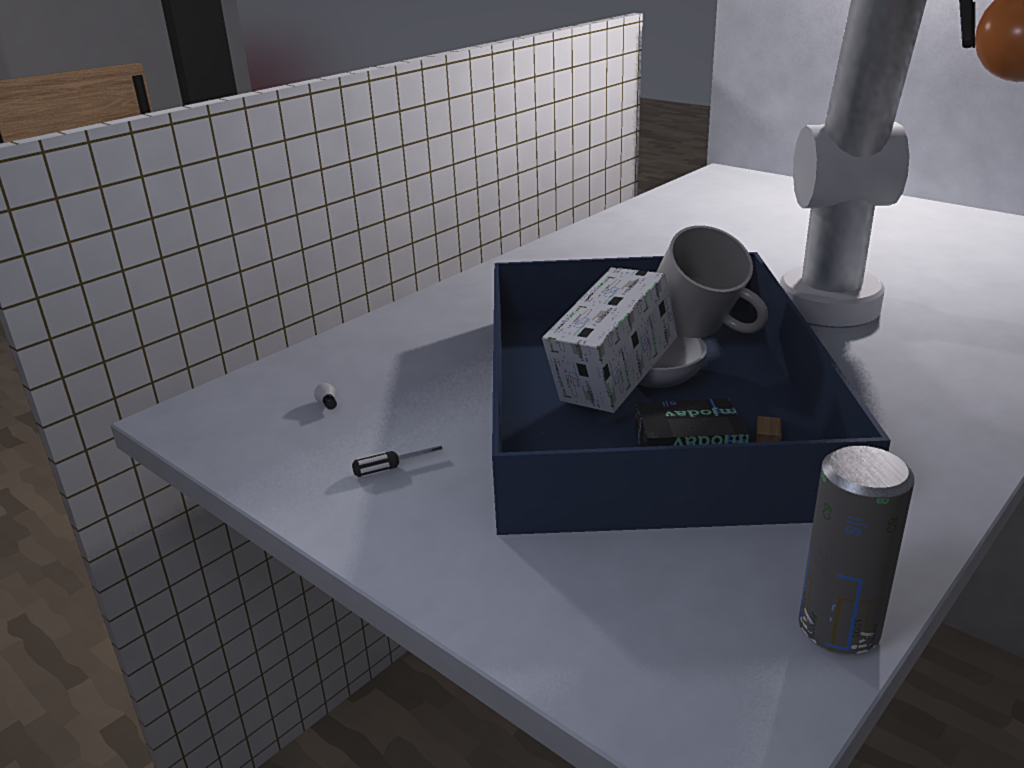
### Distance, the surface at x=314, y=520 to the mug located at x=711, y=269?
~48.3 cm

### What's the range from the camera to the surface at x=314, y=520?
~74.1 cm

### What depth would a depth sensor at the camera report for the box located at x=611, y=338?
~79.5 cm

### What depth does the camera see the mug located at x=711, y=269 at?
~94.4 cm

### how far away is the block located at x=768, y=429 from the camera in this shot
~80.5 cm

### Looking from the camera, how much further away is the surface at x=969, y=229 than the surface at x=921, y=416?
~43.1 cm

